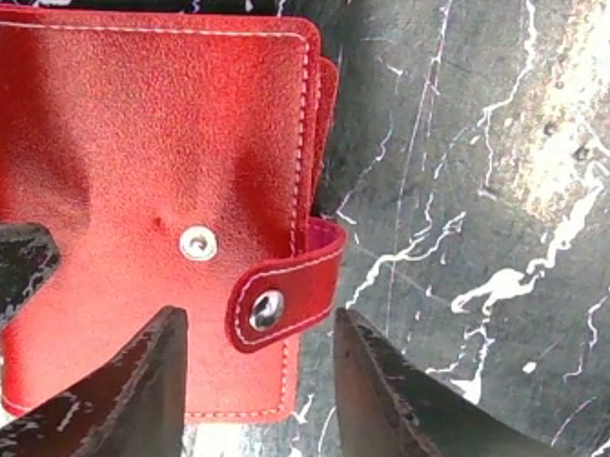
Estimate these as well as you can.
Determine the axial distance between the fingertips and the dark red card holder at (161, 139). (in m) 0.036 m.
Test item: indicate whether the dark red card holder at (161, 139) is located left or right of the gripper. Left.
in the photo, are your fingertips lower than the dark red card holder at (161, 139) Yes.
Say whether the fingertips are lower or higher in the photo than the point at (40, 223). Lower.
